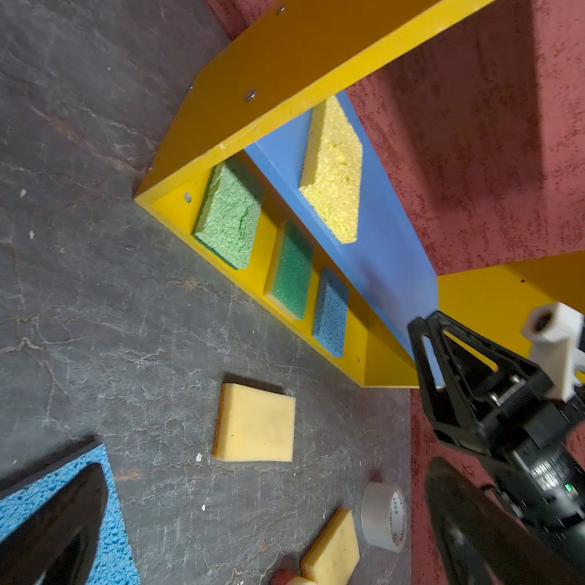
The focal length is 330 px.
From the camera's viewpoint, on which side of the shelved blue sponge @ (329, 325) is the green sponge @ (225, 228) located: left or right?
left
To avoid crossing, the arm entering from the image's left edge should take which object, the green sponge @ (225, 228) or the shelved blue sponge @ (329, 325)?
the green sponge
